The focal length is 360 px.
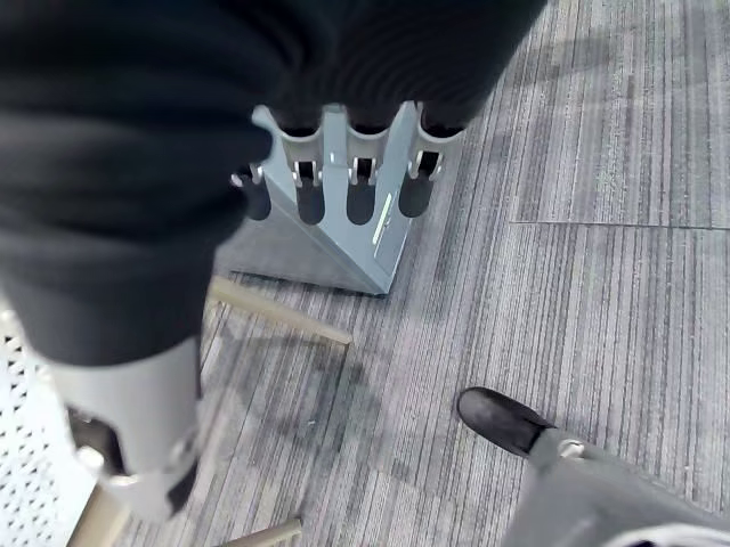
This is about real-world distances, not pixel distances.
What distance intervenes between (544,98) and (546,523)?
0.737 metres

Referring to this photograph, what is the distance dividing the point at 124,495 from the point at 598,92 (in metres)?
0.858

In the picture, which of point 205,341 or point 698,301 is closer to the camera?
point 698,301

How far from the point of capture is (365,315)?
704mm

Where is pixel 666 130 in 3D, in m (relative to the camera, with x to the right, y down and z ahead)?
(0.504, -0.267, 0.580)

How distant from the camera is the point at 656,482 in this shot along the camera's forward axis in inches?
18.01

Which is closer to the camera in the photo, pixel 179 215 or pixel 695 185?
pixel 179 215

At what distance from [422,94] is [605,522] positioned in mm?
245

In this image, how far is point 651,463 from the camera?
467mm

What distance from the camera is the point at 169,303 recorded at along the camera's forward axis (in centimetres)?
6.0

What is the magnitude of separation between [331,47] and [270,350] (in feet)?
2.485

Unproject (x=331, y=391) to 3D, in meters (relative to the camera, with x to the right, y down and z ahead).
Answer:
(-0.049, 0.187, 0.683)

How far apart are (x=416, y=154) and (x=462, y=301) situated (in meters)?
0.526

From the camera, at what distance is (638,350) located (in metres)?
0.512

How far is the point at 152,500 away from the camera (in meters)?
0.078

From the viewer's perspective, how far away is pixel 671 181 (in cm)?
55.6

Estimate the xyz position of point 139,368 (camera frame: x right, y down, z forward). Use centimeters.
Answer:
(-3.8, 1.3, 6.3)

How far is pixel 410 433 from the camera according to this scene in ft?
1.968

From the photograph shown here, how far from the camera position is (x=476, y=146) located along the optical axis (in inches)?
28.60

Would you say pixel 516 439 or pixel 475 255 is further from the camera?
pixel 475 255

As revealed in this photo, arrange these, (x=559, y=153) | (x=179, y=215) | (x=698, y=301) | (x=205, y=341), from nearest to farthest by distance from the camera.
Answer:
(x=179, y=215), (x=698, y=301), (x=559, y=153), (x=205, y=341)

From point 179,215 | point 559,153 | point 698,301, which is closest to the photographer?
point 179,215

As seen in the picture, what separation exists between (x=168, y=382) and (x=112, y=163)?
0.041m
